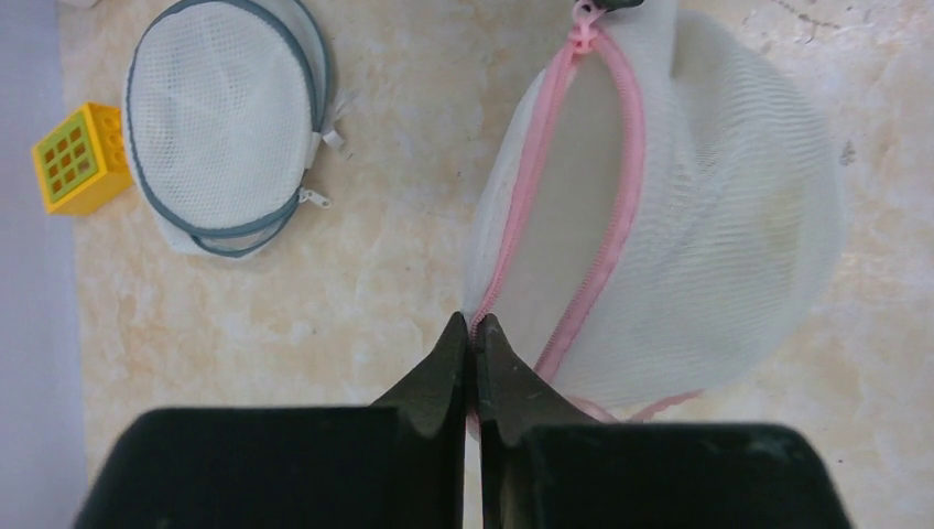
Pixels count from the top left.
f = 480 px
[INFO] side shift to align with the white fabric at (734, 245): 9.4 cm to the right.
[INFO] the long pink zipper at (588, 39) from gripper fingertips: 9.0 cm.
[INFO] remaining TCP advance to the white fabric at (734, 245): 3.5 cm.
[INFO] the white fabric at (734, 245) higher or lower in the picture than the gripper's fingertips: Higher.
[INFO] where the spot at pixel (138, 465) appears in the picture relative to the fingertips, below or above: Below.
